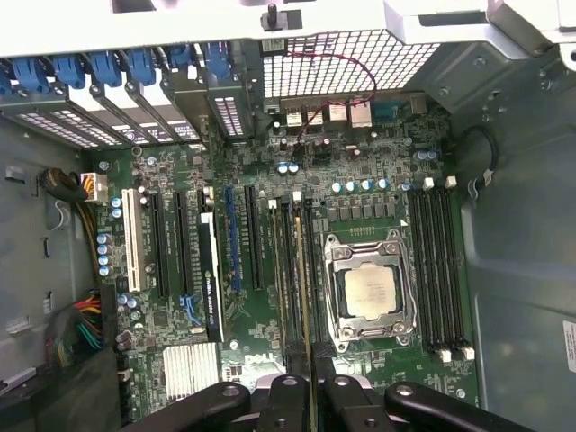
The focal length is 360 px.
The distance between the lens and point (358, 385) is 0.112m.
The distance from the camera to point (152, 140) is 0.301m.
From where the picture was taken, point (119, 15) is about 0.164m away.
